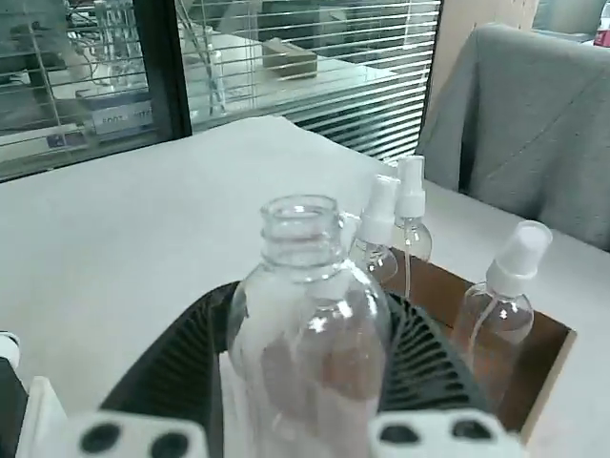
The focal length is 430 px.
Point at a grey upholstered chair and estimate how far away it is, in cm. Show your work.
Pixel: (534, 125)
Edges: (508, 211), (575, 42)
Apparent size = √((575 - 508)² + (211 - 42)²) = 182 px
Actual size ≈ 23.0 cm
Distance = focal length × actual size / apparent size = 430 × 23.0 / 182 = 54.3 cm
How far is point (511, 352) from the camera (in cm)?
28.1
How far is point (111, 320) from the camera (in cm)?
40.2
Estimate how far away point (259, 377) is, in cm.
11.1
